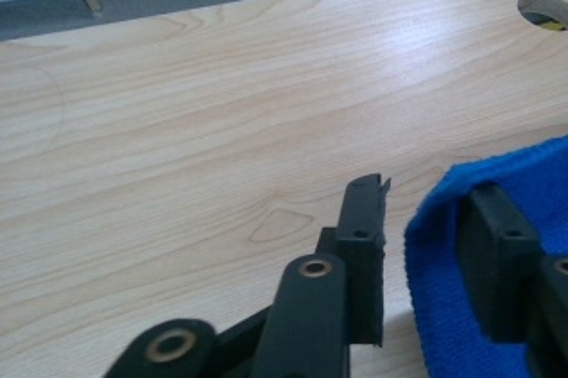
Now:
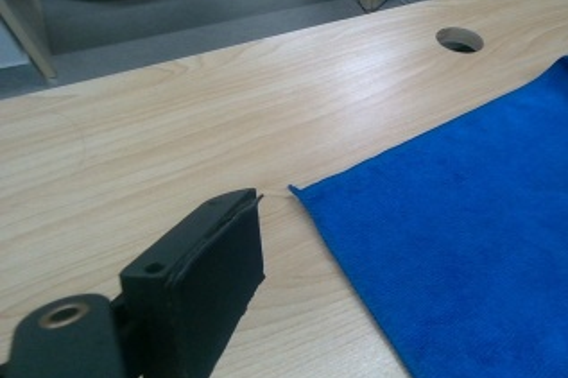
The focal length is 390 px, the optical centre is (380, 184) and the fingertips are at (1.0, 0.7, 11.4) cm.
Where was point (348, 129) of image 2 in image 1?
[393, 125]
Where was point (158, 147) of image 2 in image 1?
[151, 127]
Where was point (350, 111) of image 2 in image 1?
[398, 100]
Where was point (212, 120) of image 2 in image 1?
[223, 96]
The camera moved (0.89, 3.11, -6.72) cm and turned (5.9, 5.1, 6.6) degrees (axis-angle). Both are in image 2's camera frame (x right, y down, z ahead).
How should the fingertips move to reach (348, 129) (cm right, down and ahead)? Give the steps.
In image 1: (393, 125)
Lens distortion: small
Without the rotation = (393, 125) rotated by (-5.9, -5.1, -6.6) degrees = (354, 166)
Shift in y = 166 − 129 = 37 px
Pixels from centre = 166 − 184 = -18 px
Depth = (focal length × move down − pixels from centre × move ahead) ÷ shift = (390 × 3.11 − (-18) × (-6.72)) ÷ 37 = (1212.9 − 120.96) ÷ 37 = 1091.94 ÷ 37 = 29.5 cm
Right of the camera = (x − centre x) × depth ÷ focal length = (348 − 380) × 29.5 ÷ 390 = -2.4 cm
Down from the camera = (y − centre y) × depth ÷ focal length = (129 − 184) × 29.5 ÷ 390 = -4.2 cm
Offset = (right, down, depth) − fingertips = (-2.4, -4.2, 29.5) − (1.0, 0.7, 11.4) = (-3.4, -4.9, 18.1) cm
Between the fingers? no
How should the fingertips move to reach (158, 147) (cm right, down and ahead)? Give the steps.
In image 1: (151, 127)
Lens distortion: small
Without the rotation = (151, 127) rotated by (-5.9, -5.1, -6.6) degrees = (100, 195)
Shift in x = 100 − 158 = -58 px
Pixels from centre = 100 − 380 = -280 px
Depth = (focal length × move right − pixels from centre × move ahead) ÷ shift = (390 × 0.89 − (-280) × (-6.72)) ÷ (-58) = (347.1 − 1881.6) ÷ (-58) = -1534.5 ÷ (-58) = 26.5 cm
Right of the camera = (x − centre x) × depth ÷ focal length = (158 − 380) × 26.5 ÷ 390 = -15.1 cm
Down from the camera = (y − centre y) × depth ÷ focal length = (147 − 184) × 26.5 ÷ 390 = -2.5 cm
Offset = (right, down, depth) − fingertips = (-15.1, -2.5, 26.5) − (1.0, 0.7, 11.4) = (-16.1, -3.2, 15.1) cm
Between the fingers? no
